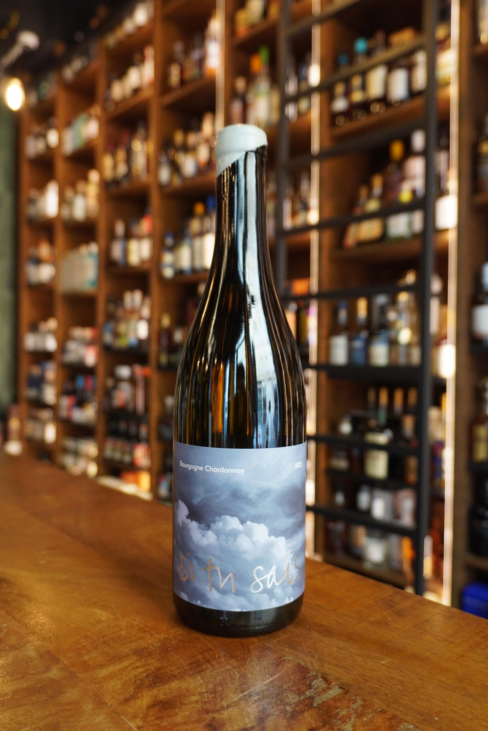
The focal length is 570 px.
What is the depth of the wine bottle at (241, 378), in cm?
35.5
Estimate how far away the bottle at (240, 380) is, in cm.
35.5
